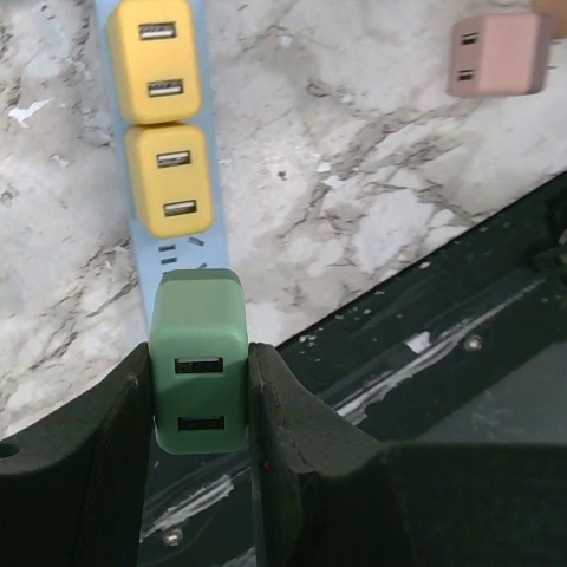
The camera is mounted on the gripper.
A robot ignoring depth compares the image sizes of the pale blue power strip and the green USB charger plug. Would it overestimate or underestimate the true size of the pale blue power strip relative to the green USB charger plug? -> underestimate
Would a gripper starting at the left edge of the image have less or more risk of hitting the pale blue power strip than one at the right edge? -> more
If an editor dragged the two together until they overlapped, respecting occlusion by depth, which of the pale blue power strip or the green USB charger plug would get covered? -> the pale blue power strip
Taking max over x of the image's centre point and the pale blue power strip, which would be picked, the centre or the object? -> the centre
